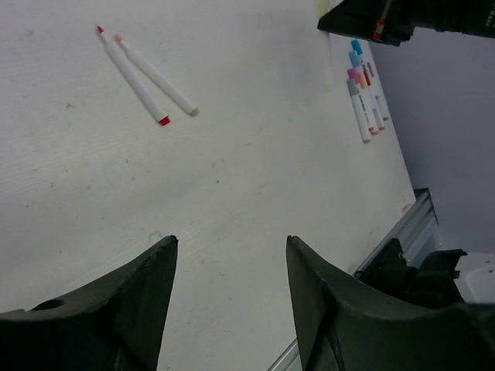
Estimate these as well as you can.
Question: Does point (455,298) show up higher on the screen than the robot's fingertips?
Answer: no

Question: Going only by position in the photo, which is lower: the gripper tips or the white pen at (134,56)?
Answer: the gripper tips

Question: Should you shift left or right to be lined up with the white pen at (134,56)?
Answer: left

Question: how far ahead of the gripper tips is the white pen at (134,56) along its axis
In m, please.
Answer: 0.228

